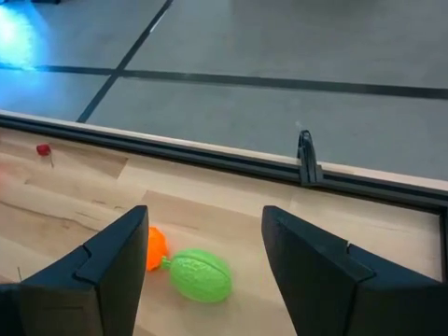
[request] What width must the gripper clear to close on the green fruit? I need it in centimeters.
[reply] 6.3cm.
